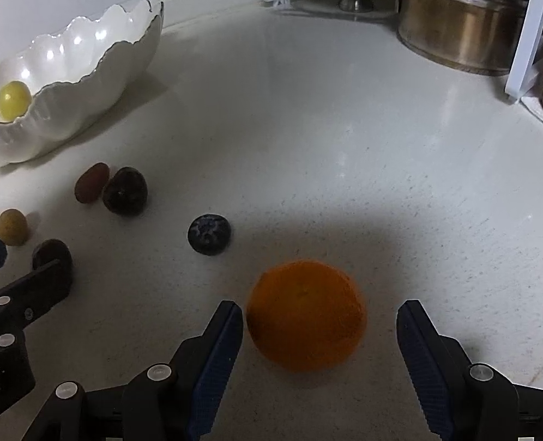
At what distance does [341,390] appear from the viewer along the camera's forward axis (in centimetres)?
12.1

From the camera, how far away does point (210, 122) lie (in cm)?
24.7

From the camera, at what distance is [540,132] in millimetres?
215

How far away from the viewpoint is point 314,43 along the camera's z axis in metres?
0.34

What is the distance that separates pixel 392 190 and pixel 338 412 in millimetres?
126

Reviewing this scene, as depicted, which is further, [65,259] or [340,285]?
[65,259]

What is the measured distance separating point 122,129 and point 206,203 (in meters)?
0.13

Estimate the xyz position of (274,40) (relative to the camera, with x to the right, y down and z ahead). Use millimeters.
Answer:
(-2, -208, 351)

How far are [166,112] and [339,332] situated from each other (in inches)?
9.15

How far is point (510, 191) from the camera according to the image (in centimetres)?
17.6

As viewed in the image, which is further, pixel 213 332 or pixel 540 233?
pixel 540 233

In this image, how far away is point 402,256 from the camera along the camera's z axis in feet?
0.52

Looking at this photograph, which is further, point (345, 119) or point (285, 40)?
point (285, 40)

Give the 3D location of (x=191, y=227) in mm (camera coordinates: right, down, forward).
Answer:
(-41, 4, 169)

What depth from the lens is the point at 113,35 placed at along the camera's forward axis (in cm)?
34.4

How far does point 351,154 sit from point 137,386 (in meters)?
0.18

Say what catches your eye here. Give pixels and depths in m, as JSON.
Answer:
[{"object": "steel pot", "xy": [457, 22], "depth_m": 0.246}]

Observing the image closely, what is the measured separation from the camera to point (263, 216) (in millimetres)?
182
